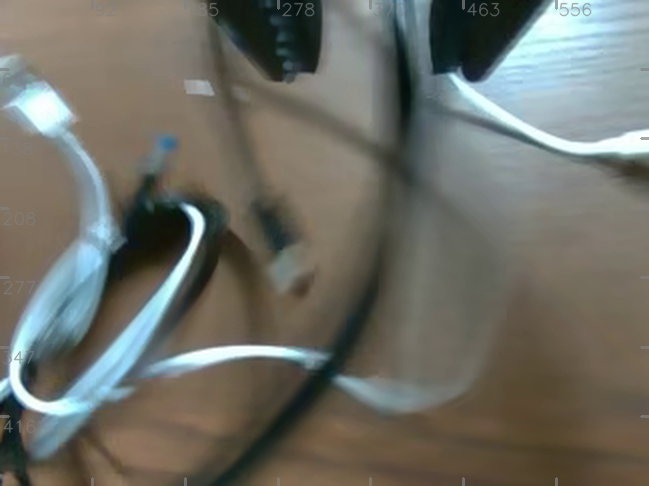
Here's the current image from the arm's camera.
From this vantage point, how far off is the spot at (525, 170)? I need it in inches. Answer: 9.0 inches
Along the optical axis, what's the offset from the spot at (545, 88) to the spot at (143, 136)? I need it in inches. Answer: 2.2 inches
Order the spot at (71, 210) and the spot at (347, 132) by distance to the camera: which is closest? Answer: the spot at (347, 132)
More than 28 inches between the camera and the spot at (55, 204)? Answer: no
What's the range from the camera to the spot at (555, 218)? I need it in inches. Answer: 8.8 inches
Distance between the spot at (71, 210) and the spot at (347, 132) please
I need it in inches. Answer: 5.1 inches
